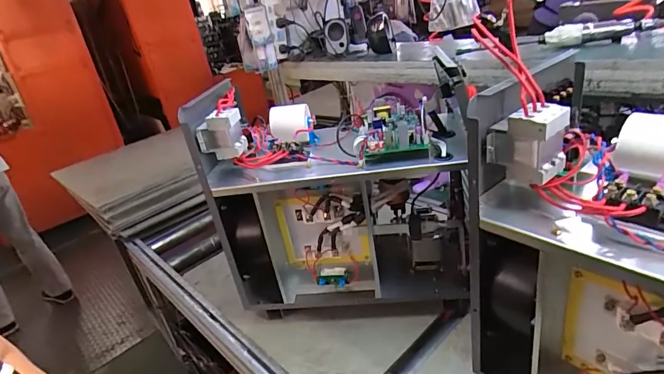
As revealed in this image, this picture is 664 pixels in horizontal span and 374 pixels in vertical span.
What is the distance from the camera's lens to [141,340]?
6.684ft

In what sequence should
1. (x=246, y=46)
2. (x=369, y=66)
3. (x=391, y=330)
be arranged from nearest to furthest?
(x=391, y=330) → (x=369, y=66) → (x=246, y=46)

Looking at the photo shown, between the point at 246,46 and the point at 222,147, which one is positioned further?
the point at 246,46

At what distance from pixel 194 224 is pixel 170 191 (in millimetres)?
142

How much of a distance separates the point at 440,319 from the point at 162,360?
170.1cm

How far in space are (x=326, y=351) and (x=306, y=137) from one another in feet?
1.36

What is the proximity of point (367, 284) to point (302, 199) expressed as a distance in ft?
0.80

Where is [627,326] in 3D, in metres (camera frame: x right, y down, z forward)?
(0.315, 0.149, 0.425)

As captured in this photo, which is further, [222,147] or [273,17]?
[273,17]

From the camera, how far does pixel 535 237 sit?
16.73 inches

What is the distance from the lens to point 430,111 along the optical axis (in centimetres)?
66.8

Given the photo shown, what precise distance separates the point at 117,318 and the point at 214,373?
1302 mm

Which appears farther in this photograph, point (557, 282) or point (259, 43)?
point (259, 43)

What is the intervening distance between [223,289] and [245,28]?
2.647ft

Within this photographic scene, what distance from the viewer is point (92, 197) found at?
1381 millimetres

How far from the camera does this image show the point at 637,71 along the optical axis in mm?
695

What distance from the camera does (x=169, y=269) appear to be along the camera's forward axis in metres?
1.10

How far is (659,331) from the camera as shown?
406 millimetres

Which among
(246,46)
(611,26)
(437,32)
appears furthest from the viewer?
(437,32)

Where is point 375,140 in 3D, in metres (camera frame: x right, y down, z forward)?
(0.072, -0.077, 0.656)

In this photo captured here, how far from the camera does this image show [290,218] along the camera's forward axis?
0.78 meters

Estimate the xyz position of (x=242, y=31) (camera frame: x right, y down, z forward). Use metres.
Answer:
(-0.288, -0.498, 1.280)

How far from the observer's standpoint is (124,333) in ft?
6.86
